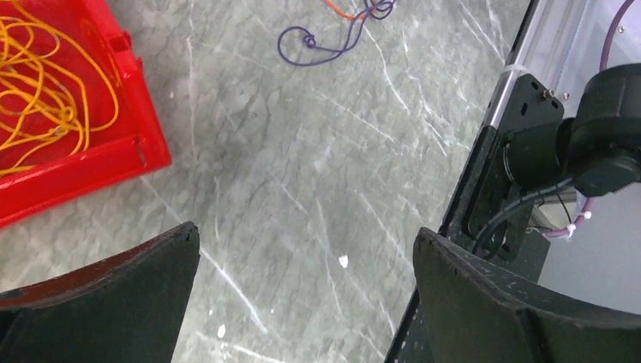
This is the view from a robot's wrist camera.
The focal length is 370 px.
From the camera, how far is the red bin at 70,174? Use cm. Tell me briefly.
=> The red bin at 70,174 is at a depth of 20.0 cm.
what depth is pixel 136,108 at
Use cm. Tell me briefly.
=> The distance between the lens and pixel 136,108 is 19.8 cm.
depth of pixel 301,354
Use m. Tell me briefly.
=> Pixel 301,354 lies at roughly 0.277 m from the camera.
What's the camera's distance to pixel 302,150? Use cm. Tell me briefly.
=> From where the picture was taken, pixel 302,150 is about 30.0 cm away.
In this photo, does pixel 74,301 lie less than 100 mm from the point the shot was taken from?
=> yes
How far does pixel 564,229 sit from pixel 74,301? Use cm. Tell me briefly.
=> A straight line from pixel 74,301 to pixel 564,229 would be 45.4 cm long.
